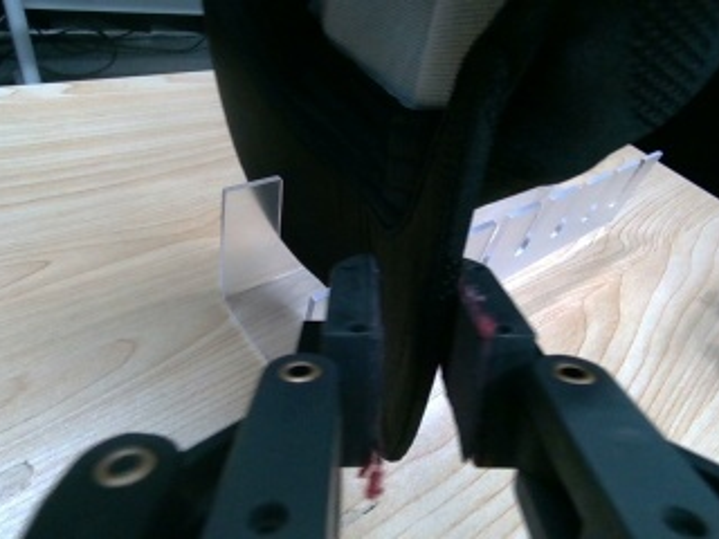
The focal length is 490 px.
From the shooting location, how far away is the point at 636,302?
31.9cm

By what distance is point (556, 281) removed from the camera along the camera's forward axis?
1.032 ft

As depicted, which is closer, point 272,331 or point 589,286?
point 272,331

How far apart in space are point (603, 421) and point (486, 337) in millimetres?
20

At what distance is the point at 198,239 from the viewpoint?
0.270m

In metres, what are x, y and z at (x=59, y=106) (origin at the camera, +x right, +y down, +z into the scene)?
(-0.203, -0.110, 0.327)

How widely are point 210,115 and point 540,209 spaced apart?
0.245m

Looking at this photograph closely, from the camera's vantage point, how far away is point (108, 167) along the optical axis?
29.5 centimetres

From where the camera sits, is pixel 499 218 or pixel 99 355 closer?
pixel 99 355

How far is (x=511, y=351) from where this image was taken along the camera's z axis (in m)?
0.076

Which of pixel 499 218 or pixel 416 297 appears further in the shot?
pixel 499 218

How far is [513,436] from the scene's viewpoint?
3.15 inches

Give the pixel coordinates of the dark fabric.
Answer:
(333, 135)

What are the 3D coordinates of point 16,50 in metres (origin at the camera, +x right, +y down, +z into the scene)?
(-0.896, -0.574, 1.266)

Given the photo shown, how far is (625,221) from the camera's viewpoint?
0.390 meters

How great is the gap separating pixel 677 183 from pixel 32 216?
52.6 centimetres

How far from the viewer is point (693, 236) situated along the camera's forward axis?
39.8 centimetres

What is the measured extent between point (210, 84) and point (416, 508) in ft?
1.143
